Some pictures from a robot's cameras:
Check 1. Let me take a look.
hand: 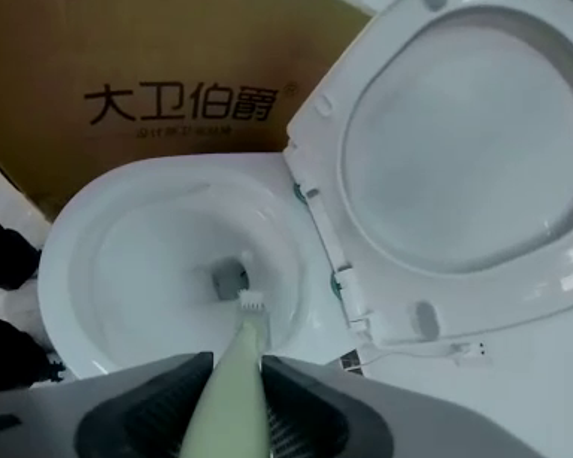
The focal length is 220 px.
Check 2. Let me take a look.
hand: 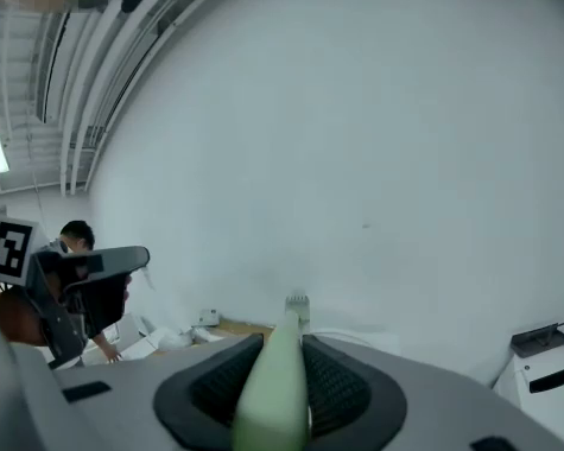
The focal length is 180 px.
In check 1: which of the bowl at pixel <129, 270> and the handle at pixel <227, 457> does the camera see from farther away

bowl

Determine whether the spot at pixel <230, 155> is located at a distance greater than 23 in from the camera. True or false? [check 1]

false

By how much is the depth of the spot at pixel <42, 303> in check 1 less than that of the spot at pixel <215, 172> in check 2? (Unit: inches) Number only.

24.9

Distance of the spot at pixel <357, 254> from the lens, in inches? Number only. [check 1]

11.7

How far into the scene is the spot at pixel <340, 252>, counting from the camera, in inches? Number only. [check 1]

12.8

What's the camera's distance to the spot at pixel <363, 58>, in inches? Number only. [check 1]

9.6

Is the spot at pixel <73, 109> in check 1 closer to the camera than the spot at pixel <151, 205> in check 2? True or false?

true

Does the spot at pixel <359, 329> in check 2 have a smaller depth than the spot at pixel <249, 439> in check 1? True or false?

false

